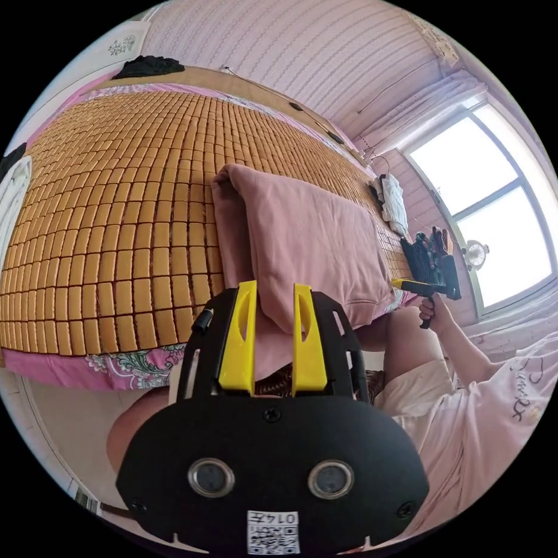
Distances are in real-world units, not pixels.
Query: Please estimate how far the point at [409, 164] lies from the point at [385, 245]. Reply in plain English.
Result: From the point at [409, 164] to the point at [385, 245] it is 68.6 inches.
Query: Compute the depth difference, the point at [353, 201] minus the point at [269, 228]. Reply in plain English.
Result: Measured from the camera, the point at [353, 201] sits behind the point at [269, 228] by 15.8 inches.
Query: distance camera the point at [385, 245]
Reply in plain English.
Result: The point at [385, 245] is at a depth of 26.6 inches.
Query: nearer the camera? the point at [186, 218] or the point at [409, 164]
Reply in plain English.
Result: Comparing the point at [186, 218] and the point at [409, 164], the smaller distance from the camera belongs to the point at [186, 218].
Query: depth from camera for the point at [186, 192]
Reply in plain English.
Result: In camera coordinates, the point at [186, 192] has a depth of 9.3 inches.
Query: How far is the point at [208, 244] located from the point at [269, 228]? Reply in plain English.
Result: The 3D distance between the point at [208, 244] and the point at [269, 228] comes to 3.7 inches.
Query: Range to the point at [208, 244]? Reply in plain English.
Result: The depth at the point at [208, 244] is 9.1 inches.
